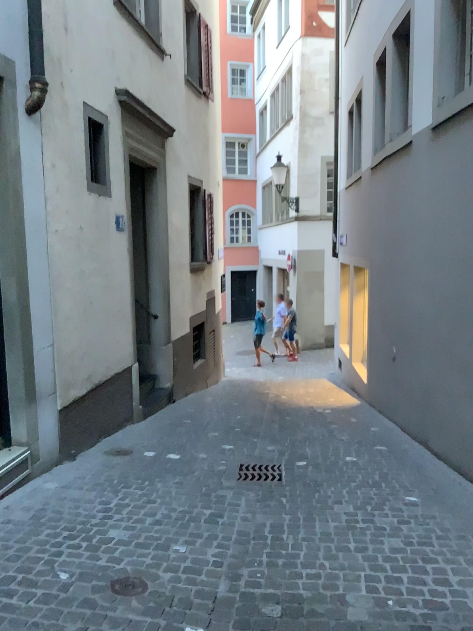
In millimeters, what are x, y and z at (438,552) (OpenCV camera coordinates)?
(1094, 1312, 2832)

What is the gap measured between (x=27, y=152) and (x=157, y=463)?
257 centimetres

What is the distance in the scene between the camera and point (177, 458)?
4.47 meters

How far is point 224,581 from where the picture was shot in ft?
8.36

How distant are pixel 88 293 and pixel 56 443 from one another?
142cm

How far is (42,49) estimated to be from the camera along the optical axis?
372 centimetres

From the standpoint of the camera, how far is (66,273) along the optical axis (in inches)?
171

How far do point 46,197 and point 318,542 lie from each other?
9.97 ft

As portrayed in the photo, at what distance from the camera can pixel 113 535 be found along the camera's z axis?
2996 millimetres

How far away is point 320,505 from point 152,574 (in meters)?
1.34

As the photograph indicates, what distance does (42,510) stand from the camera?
3.30m

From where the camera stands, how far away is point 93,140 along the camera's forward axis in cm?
498

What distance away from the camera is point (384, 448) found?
4.84 metres

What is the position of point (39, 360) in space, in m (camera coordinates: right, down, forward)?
(-1.42, 0.37, 3.81)

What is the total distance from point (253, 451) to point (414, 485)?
1458 mm

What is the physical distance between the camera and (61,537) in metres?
2.94

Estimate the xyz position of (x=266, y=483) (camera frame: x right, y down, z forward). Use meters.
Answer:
(0.23, 1.31, 3.96)

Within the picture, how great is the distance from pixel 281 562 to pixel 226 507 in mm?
783
